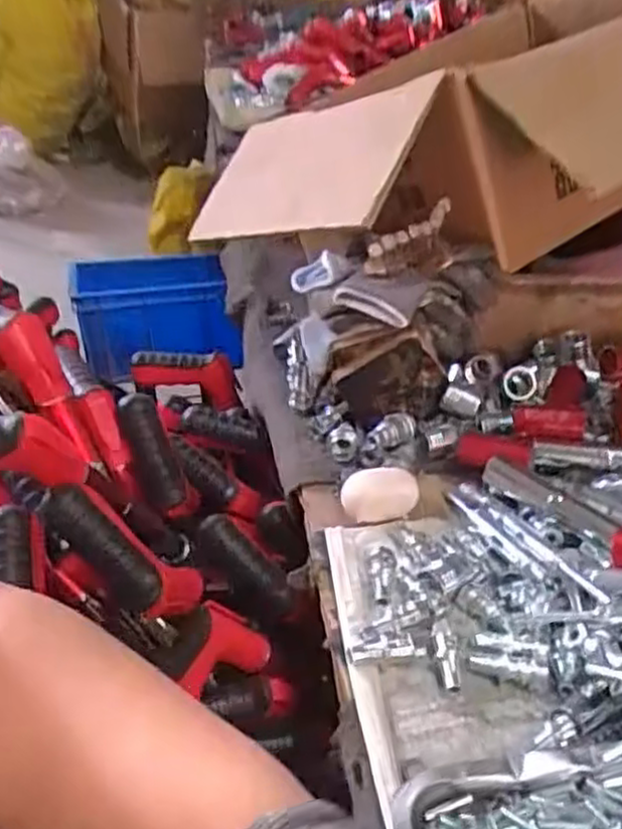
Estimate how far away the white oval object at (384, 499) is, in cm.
60.7
